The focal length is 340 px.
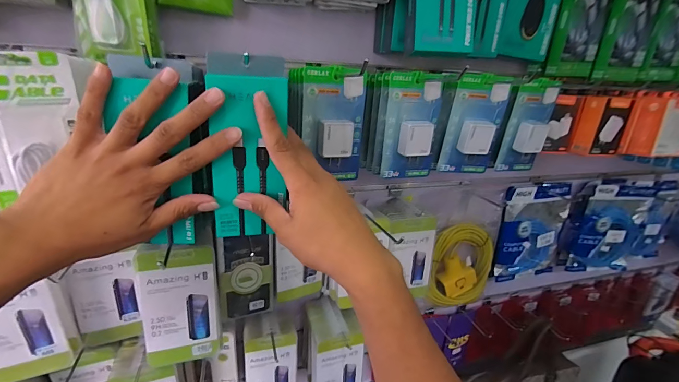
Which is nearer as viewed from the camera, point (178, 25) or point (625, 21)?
point (178, 25)

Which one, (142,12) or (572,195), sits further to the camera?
(572,195)

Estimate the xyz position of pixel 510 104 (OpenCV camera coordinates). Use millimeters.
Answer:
(258, -130, 520)

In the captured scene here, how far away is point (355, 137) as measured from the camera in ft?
1.518

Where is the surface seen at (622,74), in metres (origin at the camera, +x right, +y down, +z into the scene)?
(0.490, -0.200, 0.601)

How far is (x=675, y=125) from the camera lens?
55.1 cm

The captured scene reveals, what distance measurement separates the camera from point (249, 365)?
571 mm

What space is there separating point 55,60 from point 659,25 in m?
0.833

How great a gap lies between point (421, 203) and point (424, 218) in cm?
8.7

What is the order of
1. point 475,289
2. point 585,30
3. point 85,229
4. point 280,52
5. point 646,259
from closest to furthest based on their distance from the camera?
point 85,229
point 280,52
point 585,30
point 475,289
point 646,259

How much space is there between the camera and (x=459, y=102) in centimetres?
48.7

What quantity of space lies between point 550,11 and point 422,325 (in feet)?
1.725

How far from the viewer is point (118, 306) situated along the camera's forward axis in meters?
0.471

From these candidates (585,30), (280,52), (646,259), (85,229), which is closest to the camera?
(85,229)

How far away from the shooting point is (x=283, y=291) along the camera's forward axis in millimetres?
590

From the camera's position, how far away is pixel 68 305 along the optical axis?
0.433 m

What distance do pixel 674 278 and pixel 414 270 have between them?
0.874 meters

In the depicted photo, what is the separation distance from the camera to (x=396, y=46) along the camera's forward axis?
46.2 centimetres

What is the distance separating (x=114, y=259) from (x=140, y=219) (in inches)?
9.02

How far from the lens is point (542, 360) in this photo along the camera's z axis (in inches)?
31.00

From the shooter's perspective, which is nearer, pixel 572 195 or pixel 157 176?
pixel 157 176

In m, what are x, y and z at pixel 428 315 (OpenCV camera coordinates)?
(0.205, 0.287, 0.774)

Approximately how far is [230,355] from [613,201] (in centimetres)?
83.8
